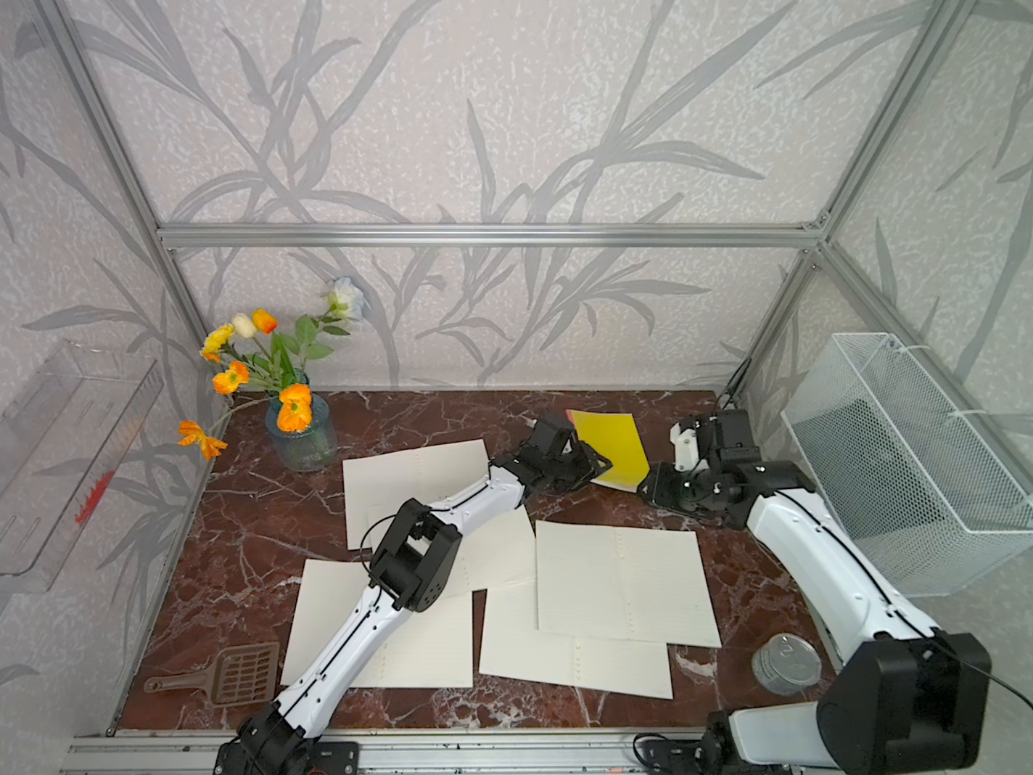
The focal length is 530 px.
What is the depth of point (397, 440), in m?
1.144
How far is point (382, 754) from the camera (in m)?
0.779
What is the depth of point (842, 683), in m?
0.444
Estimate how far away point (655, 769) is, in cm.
75.4
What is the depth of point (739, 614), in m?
0.905
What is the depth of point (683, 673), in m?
0.839
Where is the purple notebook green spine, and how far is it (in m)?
(632, 583), 0.929 m
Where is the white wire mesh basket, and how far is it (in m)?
(944, 524), 0.607 m
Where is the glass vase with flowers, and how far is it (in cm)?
(259, 358), 95.9 cm
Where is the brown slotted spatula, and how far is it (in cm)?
(265, 658), 84.7 cm
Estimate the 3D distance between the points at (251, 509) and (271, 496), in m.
0.044
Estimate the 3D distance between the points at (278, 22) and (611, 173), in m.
0.553
